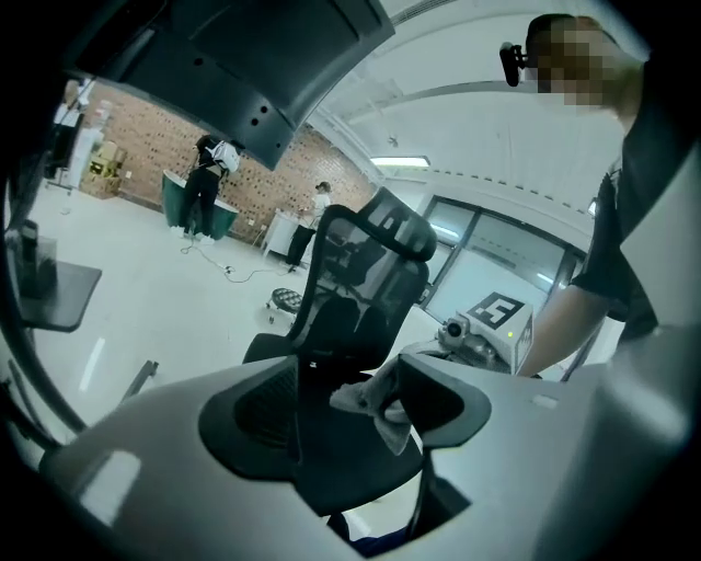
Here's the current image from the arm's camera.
Operator: What is the distance between the brick wall located at (254, 186) and the spot at (441, 258), measured point to point? Answer in a sentence. If it isn't there, say "None".
Robot: distance from the brick wall located at (254, 186) to the spot at (441, 258) is roughly 3.63 meters
